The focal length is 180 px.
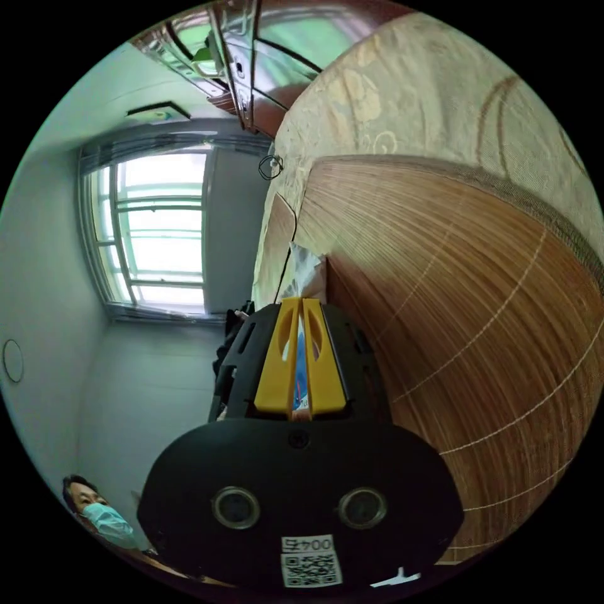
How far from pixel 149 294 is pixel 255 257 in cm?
195.1

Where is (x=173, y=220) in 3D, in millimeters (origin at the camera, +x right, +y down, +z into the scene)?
(-1675, -1094, 1714)

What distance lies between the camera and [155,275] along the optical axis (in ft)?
6.921

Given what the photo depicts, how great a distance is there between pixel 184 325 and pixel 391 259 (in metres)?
3.248

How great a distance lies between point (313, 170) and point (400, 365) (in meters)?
0.482

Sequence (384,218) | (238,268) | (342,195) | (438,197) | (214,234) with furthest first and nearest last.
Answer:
(238,268) → (214,234) → (342,195) → (384,218) → (438,197)

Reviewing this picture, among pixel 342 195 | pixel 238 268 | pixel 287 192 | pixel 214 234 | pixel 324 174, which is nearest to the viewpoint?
pixel 342 195

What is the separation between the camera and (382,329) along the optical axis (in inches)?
7.26

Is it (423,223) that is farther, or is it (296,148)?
(296,148)

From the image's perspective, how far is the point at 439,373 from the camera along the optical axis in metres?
0.112

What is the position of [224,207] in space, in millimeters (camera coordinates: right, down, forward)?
(-881, -1080, 1640)

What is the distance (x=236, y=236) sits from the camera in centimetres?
189.2

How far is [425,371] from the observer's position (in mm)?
126

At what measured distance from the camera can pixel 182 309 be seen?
2.534 meters

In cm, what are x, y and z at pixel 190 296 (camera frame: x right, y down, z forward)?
(-183.5, -15.8, 249.3)

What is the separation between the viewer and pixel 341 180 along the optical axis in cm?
26.4

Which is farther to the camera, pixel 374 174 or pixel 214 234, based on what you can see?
pixel 214 234

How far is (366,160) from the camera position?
0.195m

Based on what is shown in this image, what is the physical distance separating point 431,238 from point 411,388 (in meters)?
0.139

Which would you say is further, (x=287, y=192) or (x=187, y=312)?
(x=187, y=312)

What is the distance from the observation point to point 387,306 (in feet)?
0.585

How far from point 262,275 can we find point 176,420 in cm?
220.5

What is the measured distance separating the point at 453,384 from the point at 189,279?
2.920 meters
